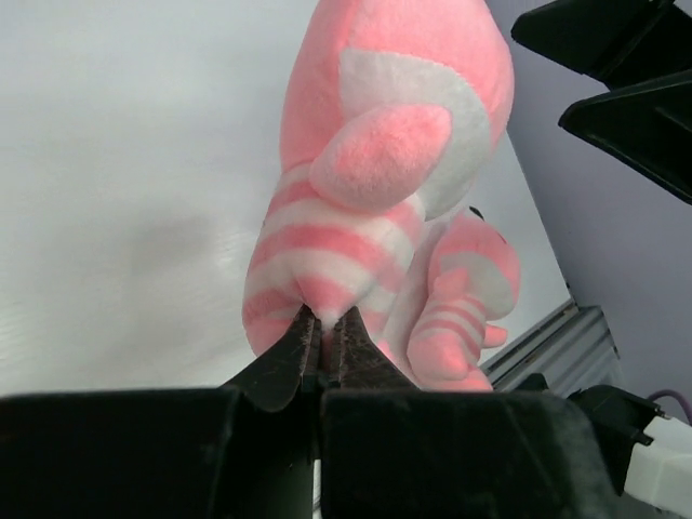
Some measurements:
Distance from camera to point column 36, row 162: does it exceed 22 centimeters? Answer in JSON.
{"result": true}

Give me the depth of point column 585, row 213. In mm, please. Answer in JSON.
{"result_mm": 638}

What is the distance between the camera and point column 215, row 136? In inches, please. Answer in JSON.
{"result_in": 14.3}

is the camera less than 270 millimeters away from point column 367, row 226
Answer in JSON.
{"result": true}

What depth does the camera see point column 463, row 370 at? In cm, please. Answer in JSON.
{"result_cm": 35.8}

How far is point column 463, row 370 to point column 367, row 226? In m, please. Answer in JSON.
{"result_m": 0.262}

